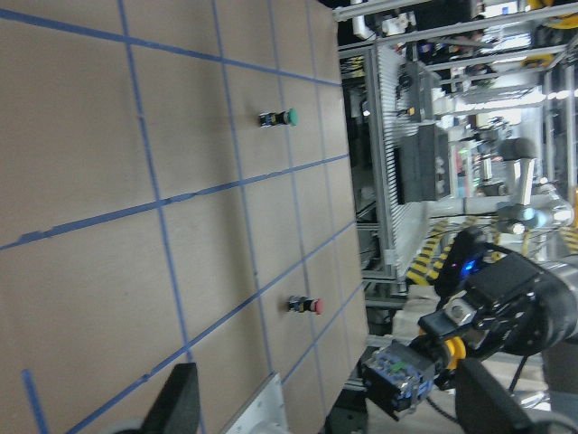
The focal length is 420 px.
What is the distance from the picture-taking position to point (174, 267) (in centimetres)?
67.2

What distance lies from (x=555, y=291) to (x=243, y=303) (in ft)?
1.931

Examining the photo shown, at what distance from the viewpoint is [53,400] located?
1.593ft

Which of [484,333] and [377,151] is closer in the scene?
[484,333]

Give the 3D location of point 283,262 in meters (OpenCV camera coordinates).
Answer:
(-0.020, 0.106, 1.007)

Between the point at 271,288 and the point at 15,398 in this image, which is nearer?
the point at 15,398

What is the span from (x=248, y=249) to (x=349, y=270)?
663 mm

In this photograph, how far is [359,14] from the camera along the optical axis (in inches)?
53.97

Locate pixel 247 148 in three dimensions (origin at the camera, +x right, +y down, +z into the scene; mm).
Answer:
(-93, -146, 876)

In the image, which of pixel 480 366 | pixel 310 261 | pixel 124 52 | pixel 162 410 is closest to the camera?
pixel 162 410

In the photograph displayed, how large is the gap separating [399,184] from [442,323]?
1.978 meters

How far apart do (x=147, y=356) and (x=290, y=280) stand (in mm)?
477

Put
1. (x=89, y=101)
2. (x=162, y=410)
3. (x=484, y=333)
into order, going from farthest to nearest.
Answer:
1. (x=89, y=101)
2. (x=484, y=333)
3. (x=162, y=410)

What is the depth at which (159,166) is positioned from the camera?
25.43 inches

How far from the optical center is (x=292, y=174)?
106.5 cm

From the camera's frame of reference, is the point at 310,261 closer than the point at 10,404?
No

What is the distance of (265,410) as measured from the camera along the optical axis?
893mm

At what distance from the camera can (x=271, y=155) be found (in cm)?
97.0

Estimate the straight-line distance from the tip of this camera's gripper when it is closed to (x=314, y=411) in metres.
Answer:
1.104

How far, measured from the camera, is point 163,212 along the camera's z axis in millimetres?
653

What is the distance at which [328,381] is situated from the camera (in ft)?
4.105

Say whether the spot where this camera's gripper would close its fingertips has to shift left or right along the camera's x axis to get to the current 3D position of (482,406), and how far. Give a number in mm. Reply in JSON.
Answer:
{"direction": "right", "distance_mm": 44}

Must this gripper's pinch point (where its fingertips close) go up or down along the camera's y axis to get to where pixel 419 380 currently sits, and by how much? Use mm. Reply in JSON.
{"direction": "down", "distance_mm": 76}

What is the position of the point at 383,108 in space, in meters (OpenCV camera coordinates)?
(0.444, -0.530, 2.025)

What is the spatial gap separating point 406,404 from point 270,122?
703 mm

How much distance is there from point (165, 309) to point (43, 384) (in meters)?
0.203

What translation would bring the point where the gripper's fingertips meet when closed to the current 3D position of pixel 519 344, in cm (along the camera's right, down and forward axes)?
(19.7, 5.7, 22.3)
